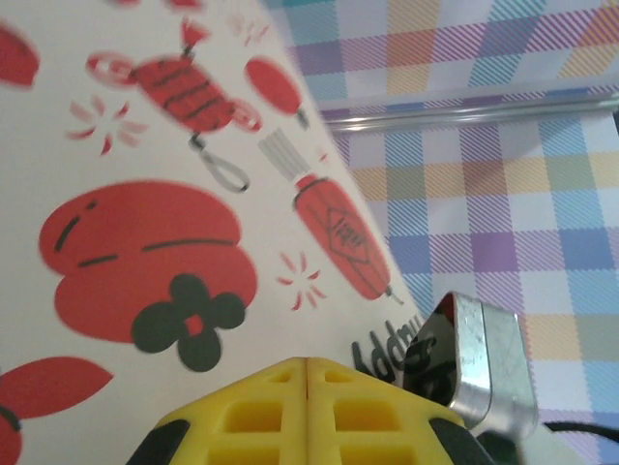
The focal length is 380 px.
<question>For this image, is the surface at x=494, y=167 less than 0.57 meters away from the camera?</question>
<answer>No.</answer>
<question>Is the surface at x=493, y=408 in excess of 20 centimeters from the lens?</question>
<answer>No.</answer>
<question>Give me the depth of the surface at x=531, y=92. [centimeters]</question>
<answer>84 centimeters from the camera.</answer>
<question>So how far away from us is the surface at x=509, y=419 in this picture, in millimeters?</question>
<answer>94 millimeters, roughly.</answer>
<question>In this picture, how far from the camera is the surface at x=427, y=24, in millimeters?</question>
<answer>Approximately 681 millimeters.</answer>
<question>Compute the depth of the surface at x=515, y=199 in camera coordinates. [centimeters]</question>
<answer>Its depth is about 84 centimeters.</answer>
